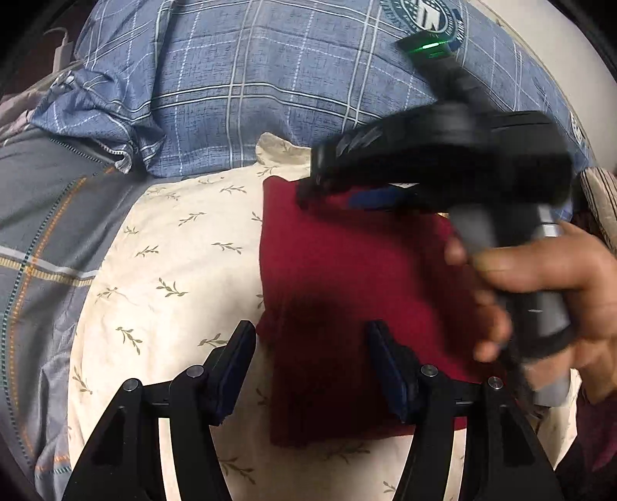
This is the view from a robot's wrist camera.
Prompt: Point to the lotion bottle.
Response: not in view

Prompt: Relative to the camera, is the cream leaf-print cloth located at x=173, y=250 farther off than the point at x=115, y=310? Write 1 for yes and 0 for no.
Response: 1

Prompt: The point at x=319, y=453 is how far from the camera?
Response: 101 mm

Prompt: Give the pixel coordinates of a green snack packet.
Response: not found

